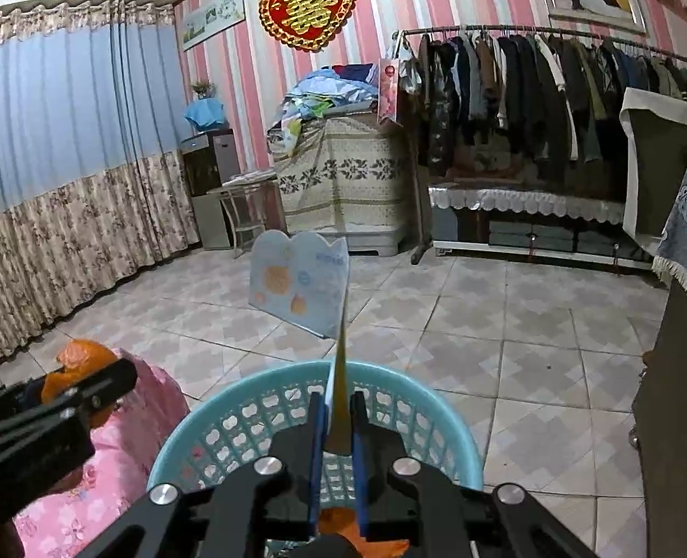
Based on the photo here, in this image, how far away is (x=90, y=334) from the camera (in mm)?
1628

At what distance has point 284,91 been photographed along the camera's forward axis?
2341 millimetres

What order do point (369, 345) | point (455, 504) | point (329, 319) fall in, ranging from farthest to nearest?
point (369, 345) → point (329, 319) → point (455, 504)

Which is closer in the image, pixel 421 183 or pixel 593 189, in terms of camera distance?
pixel 593 189

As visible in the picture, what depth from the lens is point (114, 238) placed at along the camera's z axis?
2288 mm

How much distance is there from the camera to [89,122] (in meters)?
1.903

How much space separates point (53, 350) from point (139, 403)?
1890 millimetres

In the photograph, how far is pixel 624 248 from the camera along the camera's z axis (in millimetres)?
1423

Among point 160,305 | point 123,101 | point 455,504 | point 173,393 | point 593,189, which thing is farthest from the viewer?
point 123,101

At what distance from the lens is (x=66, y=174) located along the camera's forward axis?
1824 millimetres

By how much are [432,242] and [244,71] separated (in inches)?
81.01

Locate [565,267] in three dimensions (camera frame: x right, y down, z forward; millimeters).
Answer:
(1245, -95, 1624)

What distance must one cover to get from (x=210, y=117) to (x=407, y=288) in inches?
85.95

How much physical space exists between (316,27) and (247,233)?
68.91 inches

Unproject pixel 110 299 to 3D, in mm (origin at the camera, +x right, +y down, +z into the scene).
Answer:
(-1741, 116, 2119)

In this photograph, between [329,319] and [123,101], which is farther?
[123,101]

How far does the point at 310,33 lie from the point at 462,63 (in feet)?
4.267

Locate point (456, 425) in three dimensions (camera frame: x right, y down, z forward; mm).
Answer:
(84, 106, 224)

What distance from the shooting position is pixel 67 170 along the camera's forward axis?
1.825 m

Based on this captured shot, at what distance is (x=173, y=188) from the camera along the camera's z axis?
8.842ft

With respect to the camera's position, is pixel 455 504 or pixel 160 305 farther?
pixel 160 305

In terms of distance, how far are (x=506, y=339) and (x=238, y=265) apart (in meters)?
1.810

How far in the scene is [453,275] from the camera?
5.532 feet
